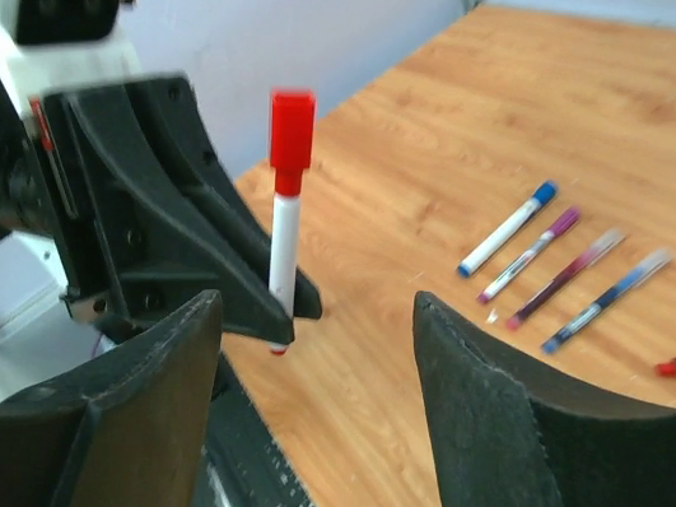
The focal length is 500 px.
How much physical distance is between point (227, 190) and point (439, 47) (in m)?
0.746

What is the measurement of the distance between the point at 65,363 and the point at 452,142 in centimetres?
59.4

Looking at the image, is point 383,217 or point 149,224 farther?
point 383,217

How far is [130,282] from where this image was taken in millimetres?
202

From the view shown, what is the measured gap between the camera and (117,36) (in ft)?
0.689

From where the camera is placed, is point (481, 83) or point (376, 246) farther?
point (481, 83)

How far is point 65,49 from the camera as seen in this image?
0.636 feet

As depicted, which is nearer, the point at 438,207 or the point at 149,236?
the point at 149,236

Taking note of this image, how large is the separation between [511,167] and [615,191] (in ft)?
0.384

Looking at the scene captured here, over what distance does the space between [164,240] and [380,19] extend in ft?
2.606

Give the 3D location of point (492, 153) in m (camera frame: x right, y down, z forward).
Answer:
(0.191, -0.124, 0.616)

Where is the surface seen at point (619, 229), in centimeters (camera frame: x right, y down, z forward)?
(27.0, -2.3, 48.1)

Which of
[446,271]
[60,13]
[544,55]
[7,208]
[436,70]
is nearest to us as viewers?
[60,13]

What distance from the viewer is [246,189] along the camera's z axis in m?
0.763

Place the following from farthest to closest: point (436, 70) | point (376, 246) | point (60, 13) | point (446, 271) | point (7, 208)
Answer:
1. point (436, 70)
2. point (376, 246)
3. point (446, 271)
4. point (7, 208)
5. point (60, 13)

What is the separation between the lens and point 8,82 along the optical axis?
18.2cm

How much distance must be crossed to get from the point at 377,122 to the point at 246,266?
0.610m

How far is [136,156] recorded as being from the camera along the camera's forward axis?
0.186 m

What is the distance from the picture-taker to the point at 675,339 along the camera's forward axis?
39.8 cm

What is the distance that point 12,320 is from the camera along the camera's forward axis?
0.743 m

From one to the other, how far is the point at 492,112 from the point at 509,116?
0.027m

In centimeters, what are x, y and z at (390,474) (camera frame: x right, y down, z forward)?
(4.2, 17.8, 40.6)

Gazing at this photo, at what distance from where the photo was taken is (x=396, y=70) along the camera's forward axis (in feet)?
2.752
